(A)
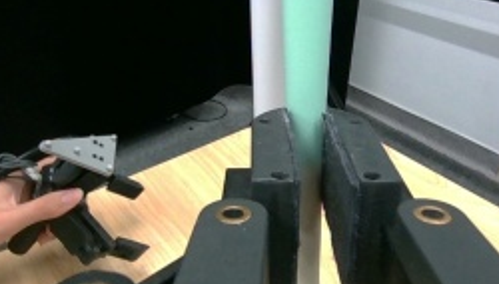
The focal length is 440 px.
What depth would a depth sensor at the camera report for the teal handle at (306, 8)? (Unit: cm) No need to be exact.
9
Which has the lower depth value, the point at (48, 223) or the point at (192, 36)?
point at (48, 223)
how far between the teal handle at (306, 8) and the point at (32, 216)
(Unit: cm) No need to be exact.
41
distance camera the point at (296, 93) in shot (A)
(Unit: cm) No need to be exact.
10
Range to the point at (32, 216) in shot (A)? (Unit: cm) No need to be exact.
42
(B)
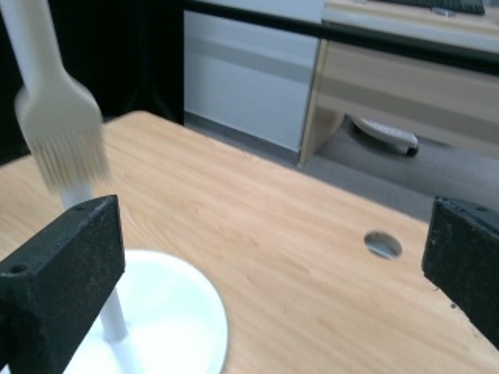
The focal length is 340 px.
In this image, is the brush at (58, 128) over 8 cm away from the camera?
Yep.
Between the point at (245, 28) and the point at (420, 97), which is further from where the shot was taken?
point at (245, 28)
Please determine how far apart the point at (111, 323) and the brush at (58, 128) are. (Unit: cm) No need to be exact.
19
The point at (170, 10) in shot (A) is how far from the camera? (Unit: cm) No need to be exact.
165
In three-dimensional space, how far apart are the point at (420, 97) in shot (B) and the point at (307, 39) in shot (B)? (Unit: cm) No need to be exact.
51
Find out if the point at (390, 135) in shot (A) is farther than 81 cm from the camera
Yep.
